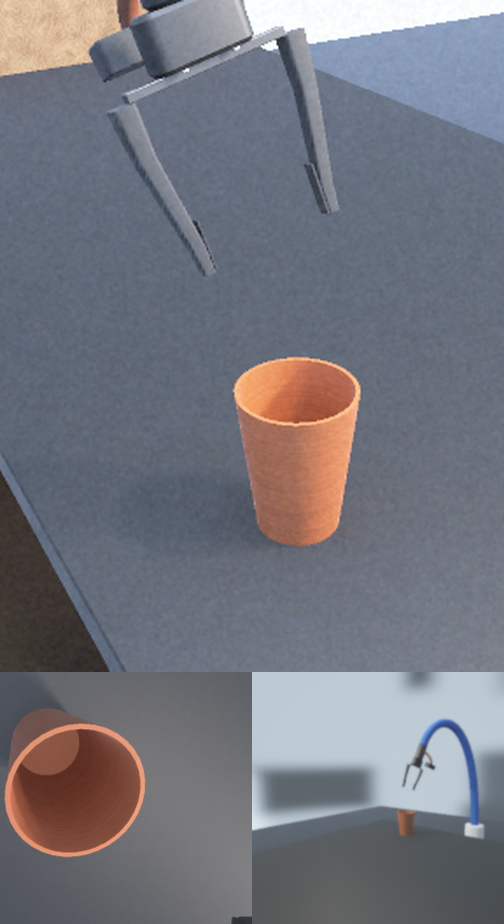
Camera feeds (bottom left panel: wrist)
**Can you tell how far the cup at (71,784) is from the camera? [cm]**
Roughly 32.0 cm from the viewpoint.

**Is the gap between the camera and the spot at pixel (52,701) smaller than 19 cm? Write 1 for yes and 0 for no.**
0

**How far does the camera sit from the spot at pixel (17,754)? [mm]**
220 mm or so.

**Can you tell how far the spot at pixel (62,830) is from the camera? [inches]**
Roughly 10.6 in.

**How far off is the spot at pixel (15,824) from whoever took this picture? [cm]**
Maybe 22.7 cm.

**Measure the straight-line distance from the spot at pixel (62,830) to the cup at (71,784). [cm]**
About 6.2 cm.

